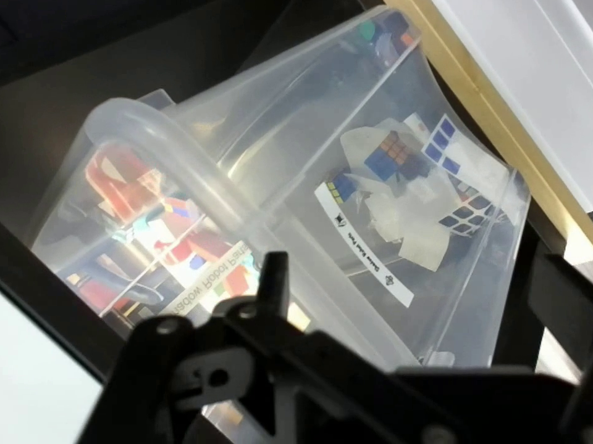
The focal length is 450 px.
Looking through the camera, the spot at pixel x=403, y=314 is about 26.7 centimetres away.
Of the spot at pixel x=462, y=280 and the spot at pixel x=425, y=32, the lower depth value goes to the spot at pixel x=462, y=280.
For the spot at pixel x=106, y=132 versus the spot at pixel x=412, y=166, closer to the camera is the spot at pixel x=106, y=132.
